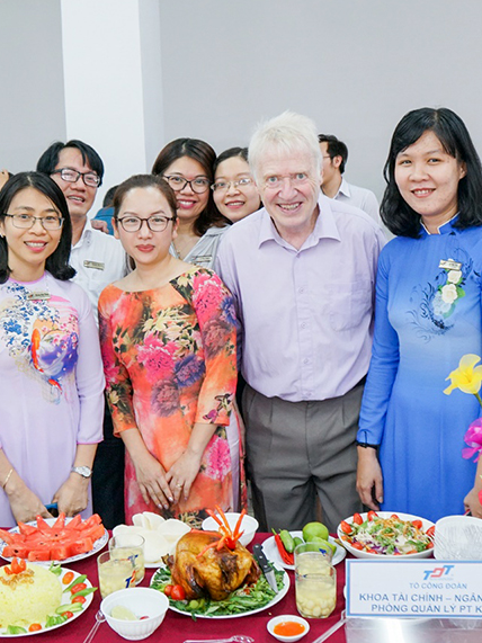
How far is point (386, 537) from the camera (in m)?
1.763
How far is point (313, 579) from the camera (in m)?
1.462
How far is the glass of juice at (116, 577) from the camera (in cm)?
153.0
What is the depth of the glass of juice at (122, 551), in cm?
158.9
